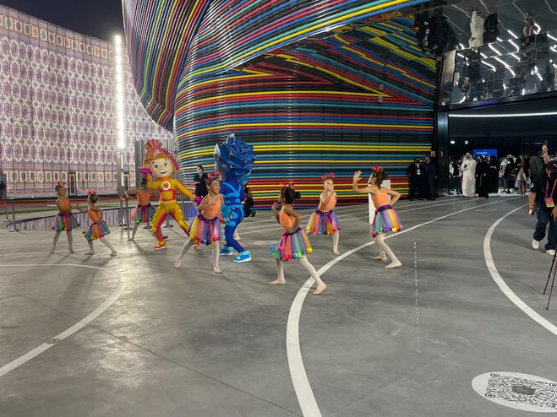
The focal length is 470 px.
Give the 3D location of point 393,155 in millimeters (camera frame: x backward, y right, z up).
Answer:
(-21756, 5349, 2461)

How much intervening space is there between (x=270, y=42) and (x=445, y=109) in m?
12.9

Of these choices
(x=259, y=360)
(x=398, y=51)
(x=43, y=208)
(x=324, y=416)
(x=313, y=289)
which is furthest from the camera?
(x=43, y=208)

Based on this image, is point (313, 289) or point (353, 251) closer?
point (313, 289)

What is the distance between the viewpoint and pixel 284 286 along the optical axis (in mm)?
6452

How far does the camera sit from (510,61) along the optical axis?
1895 centimetres

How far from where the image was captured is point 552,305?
17.4 feet

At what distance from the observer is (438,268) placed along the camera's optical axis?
24.5 ft

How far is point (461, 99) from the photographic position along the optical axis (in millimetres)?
23744

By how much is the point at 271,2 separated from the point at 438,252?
8.73 m

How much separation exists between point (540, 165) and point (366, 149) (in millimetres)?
10788

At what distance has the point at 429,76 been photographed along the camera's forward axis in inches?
847

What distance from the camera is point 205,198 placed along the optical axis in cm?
788

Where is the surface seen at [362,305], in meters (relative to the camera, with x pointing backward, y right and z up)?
(-5.38, 0.96, -1.12)

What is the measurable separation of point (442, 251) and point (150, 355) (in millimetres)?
6448

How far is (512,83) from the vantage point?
70.7 feet

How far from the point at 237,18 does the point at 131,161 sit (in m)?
25.7

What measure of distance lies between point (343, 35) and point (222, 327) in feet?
34.2

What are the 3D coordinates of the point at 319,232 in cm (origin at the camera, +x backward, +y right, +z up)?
(-959, 83, -49)

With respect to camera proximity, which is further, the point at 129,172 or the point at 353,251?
the point at 129,172

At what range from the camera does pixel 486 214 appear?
15.4m

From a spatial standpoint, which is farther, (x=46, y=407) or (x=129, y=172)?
(x=129, y=172)

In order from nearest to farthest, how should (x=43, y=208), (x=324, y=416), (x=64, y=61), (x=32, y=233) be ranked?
1. (x=324, y=416)
2. (x=32, y=233)
3. (x=43, y=208)
4. (x=64, y=61)
